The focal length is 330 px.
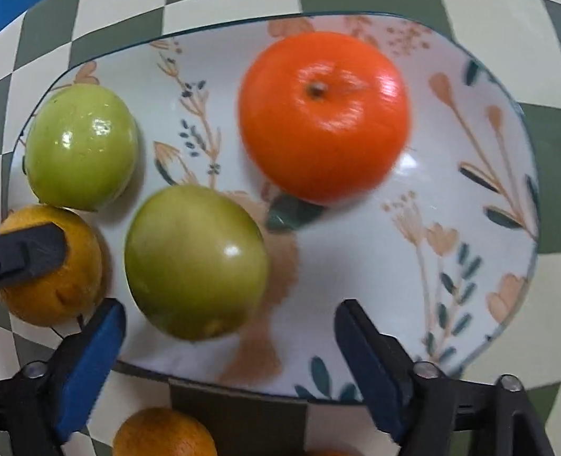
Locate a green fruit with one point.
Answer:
(197, 262)

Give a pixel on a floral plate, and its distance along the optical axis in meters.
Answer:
(468, 239), 0.124 meters

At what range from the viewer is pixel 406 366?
79 millimetres

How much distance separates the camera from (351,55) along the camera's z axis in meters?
0.09

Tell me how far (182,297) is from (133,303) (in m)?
0.07

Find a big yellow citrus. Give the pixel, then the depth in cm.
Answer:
(72, 286), 12.2 cm

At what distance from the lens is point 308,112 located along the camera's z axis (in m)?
0.09

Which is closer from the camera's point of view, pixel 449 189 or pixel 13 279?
pixel 13 279

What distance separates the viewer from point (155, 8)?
15.7 centimetres

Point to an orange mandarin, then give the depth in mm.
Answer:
(323, 114), 91 mm

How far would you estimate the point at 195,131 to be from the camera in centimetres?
14.8

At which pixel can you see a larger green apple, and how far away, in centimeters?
(81, 146), 11.1 centimeters

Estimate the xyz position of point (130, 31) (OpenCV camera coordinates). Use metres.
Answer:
(-0.090, -0.124, 0.161)

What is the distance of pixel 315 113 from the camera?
0.09m

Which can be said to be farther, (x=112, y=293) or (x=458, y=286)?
(x=112, y=293)

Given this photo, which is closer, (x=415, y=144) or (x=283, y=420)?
(x=415, y=144)

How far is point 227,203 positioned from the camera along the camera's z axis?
11.0 centimetres

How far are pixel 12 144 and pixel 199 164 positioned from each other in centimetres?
17.7

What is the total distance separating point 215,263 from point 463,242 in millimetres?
103

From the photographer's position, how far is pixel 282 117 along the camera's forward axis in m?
0.09

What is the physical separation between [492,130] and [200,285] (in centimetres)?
12.8

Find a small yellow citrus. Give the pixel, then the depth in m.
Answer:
(165, 452), 0.123 m

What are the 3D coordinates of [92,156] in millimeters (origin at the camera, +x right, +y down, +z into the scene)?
(-76, -29, 114)
